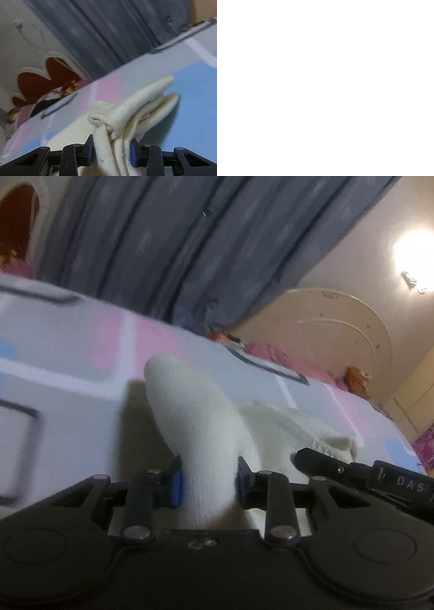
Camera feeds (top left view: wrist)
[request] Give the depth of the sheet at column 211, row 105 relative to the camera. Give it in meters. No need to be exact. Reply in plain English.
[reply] The range from the camera to the sheet at column 211, row 105 is 0.20 m.
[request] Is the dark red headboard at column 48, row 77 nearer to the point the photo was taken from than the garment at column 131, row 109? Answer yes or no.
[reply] No.
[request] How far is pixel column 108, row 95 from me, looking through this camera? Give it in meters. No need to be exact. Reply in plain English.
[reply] From where the picture was taken, pixel column 108, row 95 is about 0.44 m away.
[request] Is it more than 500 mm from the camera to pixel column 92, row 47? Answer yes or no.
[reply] Yes.
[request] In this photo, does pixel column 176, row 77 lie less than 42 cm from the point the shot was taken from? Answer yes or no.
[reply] Yes.
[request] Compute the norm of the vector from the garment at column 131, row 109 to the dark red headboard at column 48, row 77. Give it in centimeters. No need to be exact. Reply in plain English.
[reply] The segment joining the garment at column 131, row 109 and the dark red headboard at column 48, row 77 has a length of 169 cm.
